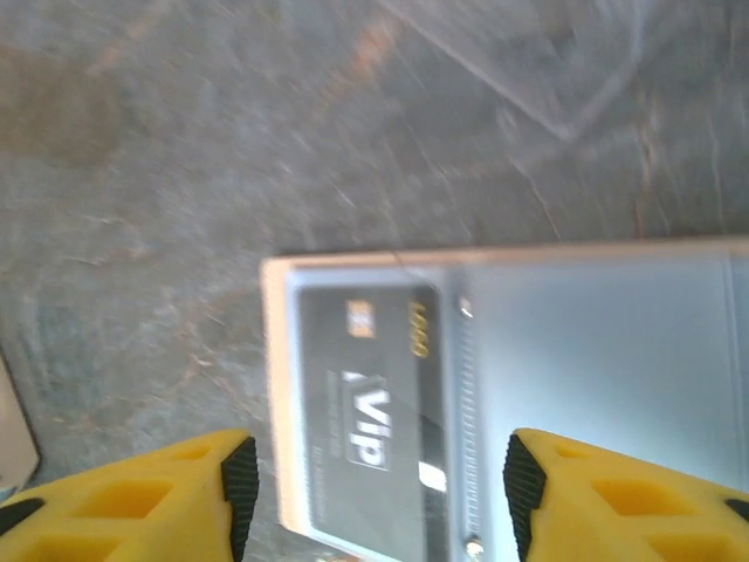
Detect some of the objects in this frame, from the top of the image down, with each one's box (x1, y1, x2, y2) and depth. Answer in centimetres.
- clear plastic bag: [379, 0, 688, 140], 11.4 cm
- beige object: [261, 238, 749, 534], 17.1 cm
- black vip card: [300, 287, 447, 561], 14.3 cm

